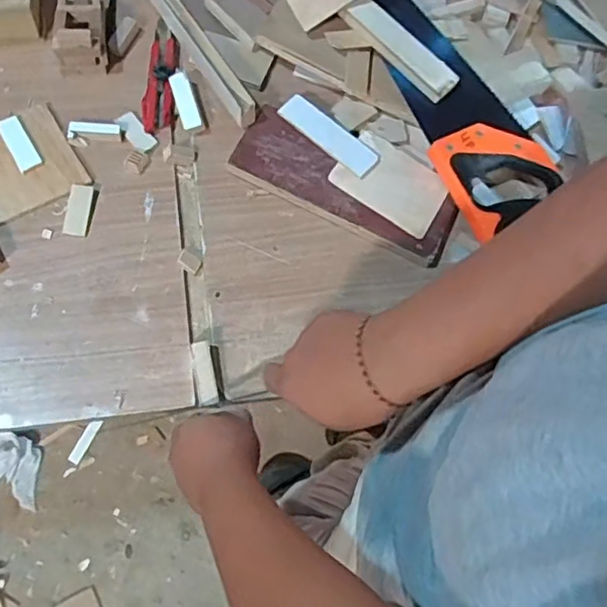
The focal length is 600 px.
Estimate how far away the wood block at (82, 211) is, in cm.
63.0
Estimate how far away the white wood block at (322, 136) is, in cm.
65.9
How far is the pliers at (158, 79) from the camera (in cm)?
70.8
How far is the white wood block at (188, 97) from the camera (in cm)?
68.4
